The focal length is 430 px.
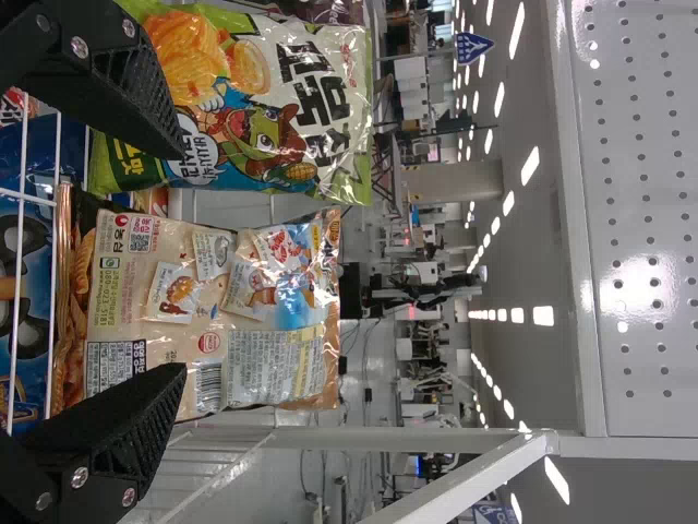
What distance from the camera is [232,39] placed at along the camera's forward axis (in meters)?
0.34

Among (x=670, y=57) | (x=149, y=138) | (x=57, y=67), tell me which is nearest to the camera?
(x=57, y=67)

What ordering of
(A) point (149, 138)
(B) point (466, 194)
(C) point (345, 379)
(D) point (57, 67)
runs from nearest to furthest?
(D) point (57, 67), (A) point (149, 138), (C) point (345, 379), (B) point (466, 194)

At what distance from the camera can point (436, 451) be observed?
1.093 feet

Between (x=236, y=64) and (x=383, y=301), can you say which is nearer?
(x=236, y=64)

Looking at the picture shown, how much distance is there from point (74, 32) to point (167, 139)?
0.04 metres

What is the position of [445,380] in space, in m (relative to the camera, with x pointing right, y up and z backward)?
(1.265, -1.675, -5.932)

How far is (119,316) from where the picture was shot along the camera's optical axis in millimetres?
271

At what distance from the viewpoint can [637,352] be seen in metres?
0.28

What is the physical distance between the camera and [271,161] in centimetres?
34.3

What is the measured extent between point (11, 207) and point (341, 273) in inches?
142.77

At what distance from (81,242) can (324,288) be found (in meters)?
0.17

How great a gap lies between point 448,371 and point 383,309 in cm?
224.3

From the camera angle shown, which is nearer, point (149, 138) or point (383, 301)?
point (149, 138)

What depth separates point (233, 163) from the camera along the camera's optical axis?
332 mm

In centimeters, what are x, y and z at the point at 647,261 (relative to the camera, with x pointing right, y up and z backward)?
(19.6, -0.1, -28.4)

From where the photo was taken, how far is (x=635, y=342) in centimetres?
28.1

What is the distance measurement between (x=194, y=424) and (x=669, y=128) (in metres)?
0.44

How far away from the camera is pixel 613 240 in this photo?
29.1 centimetres

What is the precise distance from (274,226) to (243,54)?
0.14m

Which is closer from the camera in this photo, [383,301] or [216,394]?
[216,394]

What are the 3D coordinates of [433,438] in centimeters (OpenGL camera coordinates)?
(6.3, -14.1, -33.7)

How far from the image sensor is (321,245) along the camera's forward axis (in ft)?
1.14
